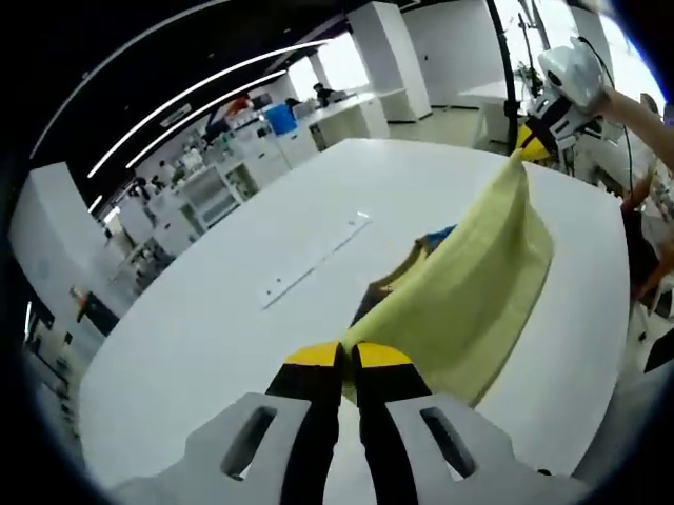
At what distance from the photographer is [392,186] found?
1.832ft

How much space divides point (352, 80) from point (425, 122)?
7.387 ft

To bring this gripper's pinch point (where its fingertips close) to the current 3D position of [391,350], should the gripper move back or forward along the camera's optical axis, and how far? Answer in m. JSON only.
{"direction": "back", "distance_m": 0.026}

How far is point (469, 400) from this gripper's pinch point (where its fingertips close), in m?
0.182

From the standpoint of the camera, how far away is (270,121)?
2224 millimetres

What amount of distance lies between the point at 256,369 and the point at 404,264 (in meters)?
0.300

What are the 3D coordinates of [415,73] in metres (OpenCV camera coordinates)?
(1.361, -3.471, 3.304)

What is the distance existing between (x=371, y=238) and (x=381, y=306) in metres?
0.315

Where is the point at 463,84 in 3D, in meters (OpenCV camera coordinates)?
(2.431, -3.387, 3.260)

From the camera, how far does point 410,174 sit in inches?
22.87

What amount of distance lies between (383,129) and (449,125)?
1.279 m

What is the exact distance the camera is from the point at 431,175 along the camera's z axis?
54.5 centimetres

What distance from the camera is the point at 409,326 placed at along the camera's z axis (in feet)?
0.435

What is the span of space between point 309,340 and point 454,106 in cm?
537.4

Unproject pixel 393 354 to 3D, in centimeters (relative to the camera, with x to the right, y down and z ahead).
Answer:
(2.2, 5.0, 9.5)

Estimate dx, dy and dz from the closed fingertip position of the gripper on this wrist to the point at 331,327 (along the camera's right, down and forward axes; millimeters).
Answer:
(-21, 71, 197)

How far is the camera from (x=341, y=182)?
0.671 meters

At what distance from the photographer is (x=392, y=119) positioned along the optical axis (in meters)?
3.882

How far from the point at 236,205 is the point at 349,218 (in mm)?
1872

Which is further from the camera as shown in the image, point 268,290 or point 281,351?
point 268,290

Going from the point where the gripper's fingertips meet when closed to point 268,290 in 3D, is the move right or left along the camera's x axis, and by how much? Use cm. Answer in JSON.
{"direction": "left", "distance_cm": 15.6}

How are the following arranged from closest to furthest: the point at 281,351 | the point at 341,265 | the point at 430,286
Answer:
1. the point at 430,286
2. the point at 281,351
3. the point at 341,265

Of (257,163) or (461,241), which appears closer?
(461,241)

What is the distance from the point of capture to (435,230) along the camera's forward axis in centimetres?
39.7

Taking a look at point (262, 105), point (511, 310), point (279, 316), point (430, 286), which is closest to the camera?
point (430, 286)

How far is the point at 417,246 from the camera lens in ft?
1.239

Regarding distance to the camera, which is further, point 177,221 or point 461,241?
point 177,221
